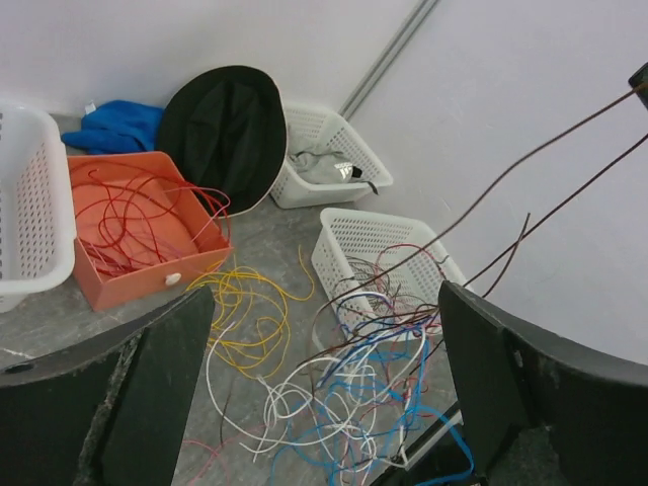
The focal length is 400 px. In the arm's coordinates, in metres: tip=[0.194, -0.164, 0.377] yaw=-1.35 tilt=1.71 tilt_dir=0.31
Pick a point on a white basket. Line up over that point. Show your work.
White basket: pixel (36, 210)
Spot straight below the gripper: below the image
Offset right in the image ≈ -0.189 m
Offset up in the image ≈ 0.251 m
Image right, in the arm's axes = (cos(yaw), sin(yaw)) = (cos(-1.35), sin(-1.35)) = (0.219, -0.976)
Image up, in the arm's axes = (-sin(yaw), cos(yaw)) = (0.976, 0.219)
Move = offset right × image right + offset up × image up = -0.189 × (0.219, -0.976) + 0.251 × (0.976, 0.219) = (0.204, 0.239) m
New position = tip + move = (0.194, -0.164) + (0.204, 0.239) = (0.398, 0.075) m
Length of the move = √(0.204² + 0.239²) = 0.314 m
Lined up before moving (within 0.02 m)? 0.314 ≥ 0.02, so no
